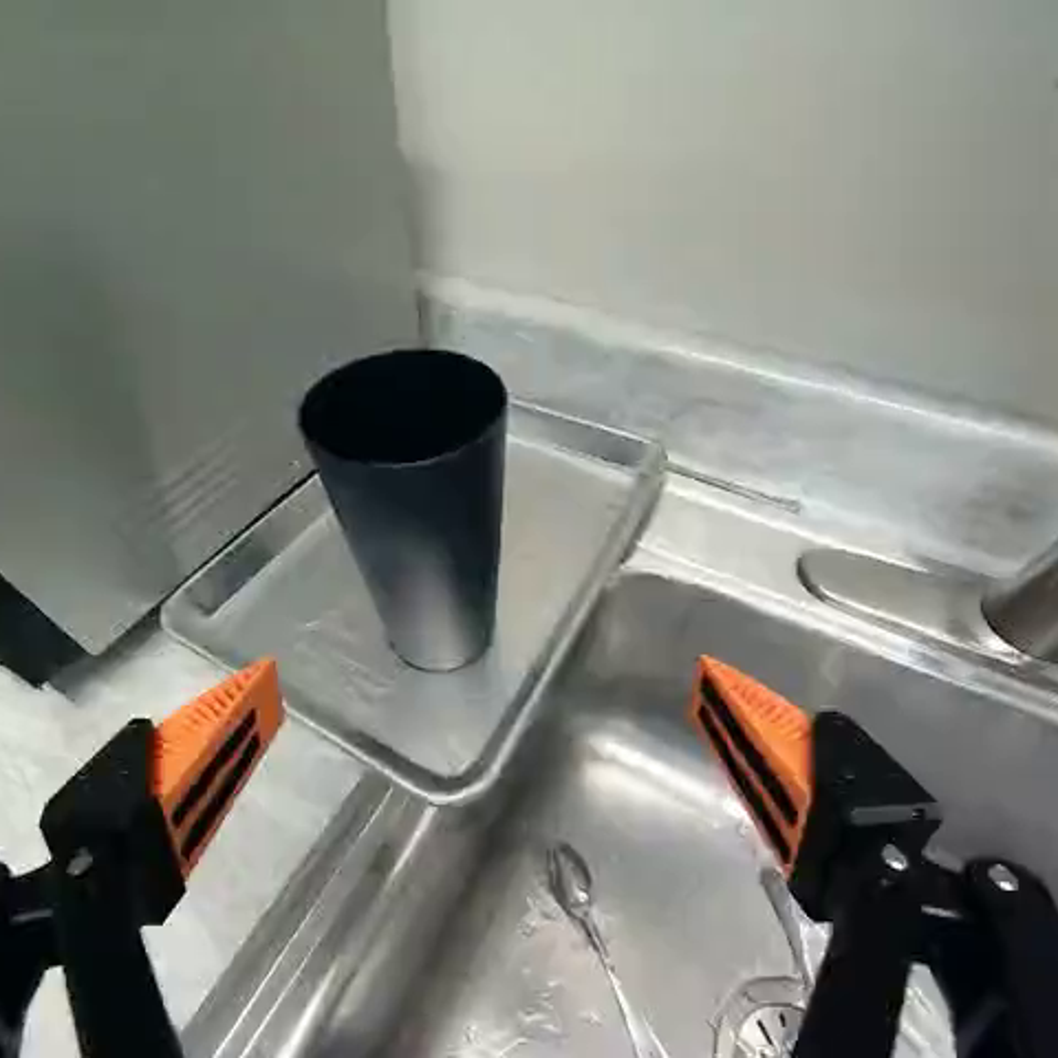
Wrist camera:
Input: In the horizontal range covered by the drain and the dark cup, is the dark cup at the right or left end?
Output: Left
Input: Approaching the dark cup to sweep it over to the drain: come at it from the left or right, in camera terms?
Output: Left
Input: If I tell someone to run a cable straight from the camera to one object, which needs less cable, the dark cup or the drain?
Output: The dark cup
